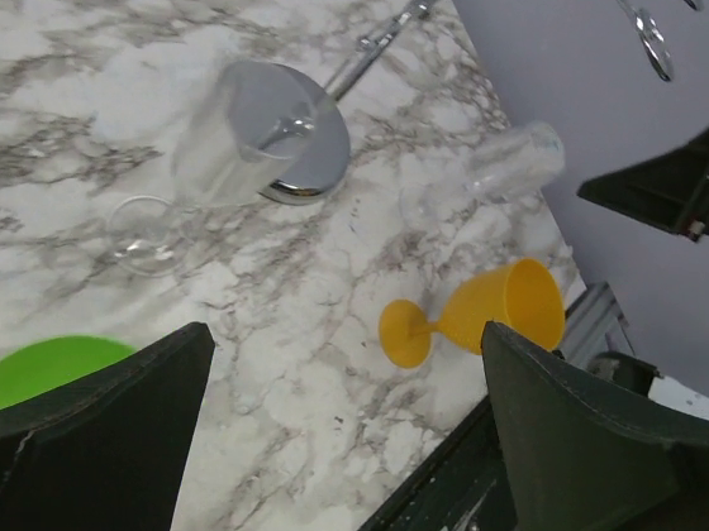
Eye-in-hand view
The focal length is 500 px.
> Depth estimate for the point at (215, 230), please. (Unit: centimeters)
43.9
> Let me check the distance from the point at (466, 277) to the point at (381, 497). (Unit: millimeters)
282
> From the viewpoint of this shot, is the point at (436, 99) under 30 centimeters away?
no
